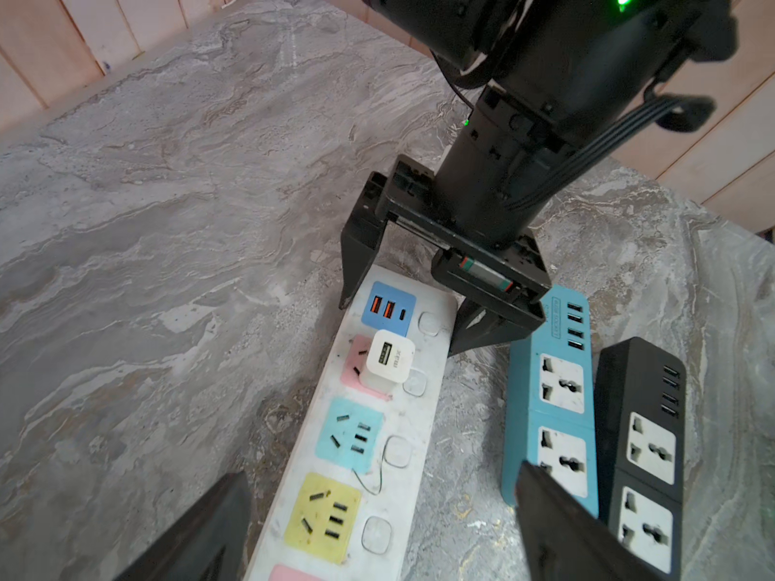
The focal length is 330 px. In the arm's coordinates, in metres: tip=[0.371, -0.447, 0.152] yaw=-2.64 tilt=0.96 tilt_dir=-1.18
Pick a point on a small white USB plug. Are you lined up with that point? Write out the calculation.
Small white USB plug: at (389, 365)
Spot straight below the gripper: (356, 480)
Error right in the picture ≈ 0.016 m
Error up in the picture ≈ 0.056 m
Picture right, in the arm's axes = (cos(yaw), sin(yaw)) = (cos(-2.64), sin(-2.64)) = (-0.877, -0.481)
Picture up, in the arm's axes = (-sin(yaw), cos(yaw)) = (0.481, -0.877)
Move = error right * picture right + error up * picture up = 0.016 * (-0.877, -0.481) + 0.056 * (0.481, -0.877) = (0.013, -0.057) m
Goal = tip + move = (0.371, -0.447) + (0.013, -0.057) = (0.384, -0.504) m
Distance to move = sqrt(0.013^2 + (-0.057)^2) = 0.058 m
Lined up (within 0.02 m)? 0.058 >= 0.02, so no
